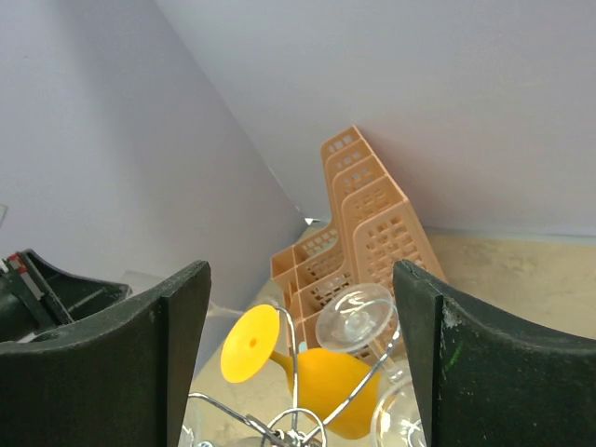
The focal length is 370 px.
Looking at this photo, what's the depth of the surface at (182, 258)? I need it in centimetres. Approx. 87.1 cm.
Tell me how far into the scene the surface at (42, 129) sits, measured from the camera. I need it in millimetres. Approx. 676 mm.
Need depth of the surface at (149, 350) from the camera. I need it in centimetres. Approx. 9.2 cm.
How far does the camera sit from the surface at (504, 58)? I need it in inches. Approx. 19.6 in.
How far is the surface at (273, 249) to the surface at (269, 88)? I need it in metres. Approx. 0.445 m.
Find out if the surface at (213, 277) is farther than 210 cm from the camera No.
